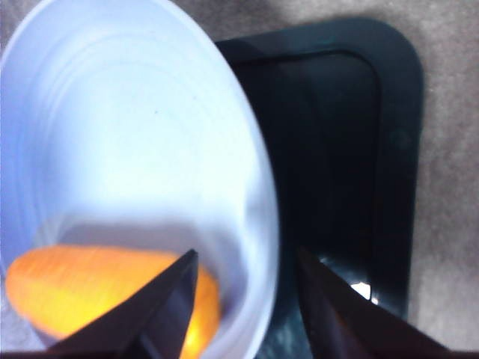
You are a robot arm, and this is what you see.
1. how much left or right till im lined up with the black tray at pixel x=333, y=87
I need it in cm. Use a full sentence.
The side offset from the fingertips to the black tray at pixel x=333, y=87 works out to 3.1 cm right.
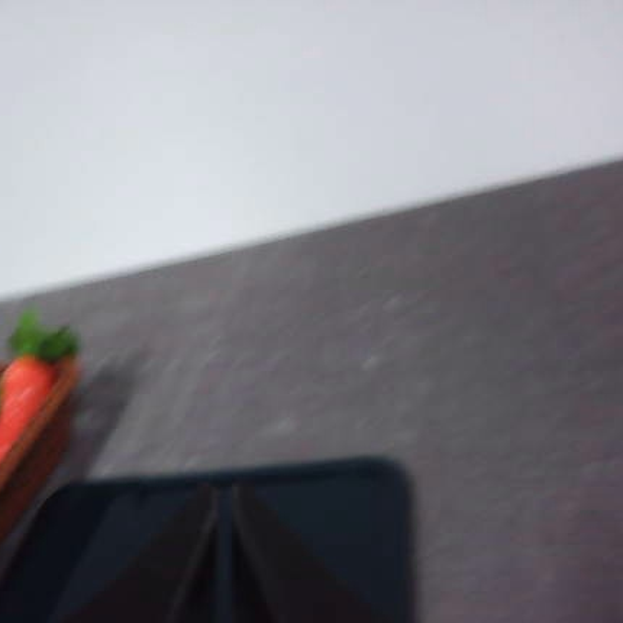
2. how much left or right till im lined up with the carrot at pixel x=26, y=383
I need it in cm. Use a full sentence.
The side offset from the fingertips to the carrot at pixel x=26, y=383 works out to 14.9 cm left.
